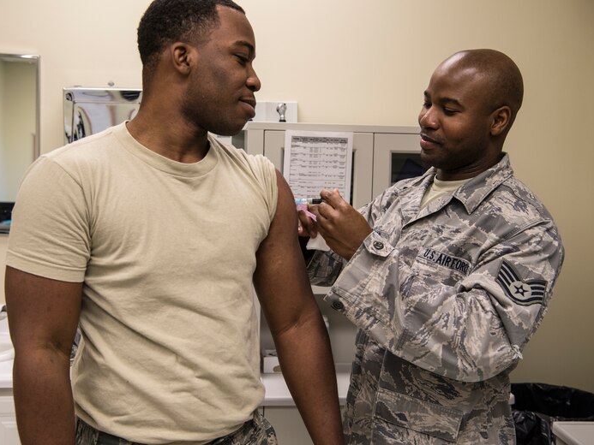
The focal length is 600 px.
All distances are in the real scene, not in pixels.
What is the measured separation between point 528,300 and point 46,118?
2072mm

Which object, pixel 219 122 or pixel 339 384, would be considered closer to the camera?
pixel 219 122

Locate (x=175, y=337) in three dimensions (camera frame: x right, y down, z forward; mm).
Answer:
(-220, 208, 1071)

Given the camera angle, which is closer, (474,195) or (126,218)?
(126,218)

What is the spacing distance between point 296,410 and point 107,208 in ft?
4.31

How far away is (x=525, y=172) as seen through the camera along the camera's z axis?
2.69m

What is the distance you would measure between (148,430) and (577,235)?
7.47 feet

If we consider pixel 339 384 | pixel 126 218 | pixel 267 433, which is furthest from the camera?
pixel 339 384

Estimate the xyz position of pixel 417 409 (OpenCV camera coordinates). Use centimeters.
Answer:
(28, 44, 140)

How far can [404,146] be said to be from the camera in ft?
7.54

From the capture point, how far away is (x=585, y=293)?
8.95 ft

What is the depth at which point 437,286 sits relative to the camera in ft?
4.34

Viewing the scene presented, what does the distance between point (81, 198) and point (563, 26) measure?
2409 mm

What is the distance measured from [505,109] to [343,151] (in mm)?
898

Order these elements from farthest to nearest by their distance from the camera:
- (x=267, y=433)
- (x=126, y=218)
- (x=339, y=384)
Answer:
1. (x=339, y=384)
2. (x=267, y=433)
3. (x=126, y=218)

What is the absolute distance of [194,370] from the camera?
109 centimetres

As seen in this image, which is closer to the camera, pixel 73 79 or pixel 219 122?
pixel 219 122

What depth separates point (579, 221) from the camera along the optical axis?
8.88ft

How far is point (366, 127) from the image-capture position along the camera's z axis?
7.54 feet

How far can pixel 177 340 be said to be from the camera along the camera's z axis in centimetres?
107

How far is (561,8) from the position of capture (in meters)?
2.66

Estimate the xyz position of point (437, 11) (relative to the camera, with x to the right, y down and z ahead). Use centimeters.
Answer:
(62, -93, 263)

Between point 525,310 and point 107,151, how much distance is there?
906 millimetres
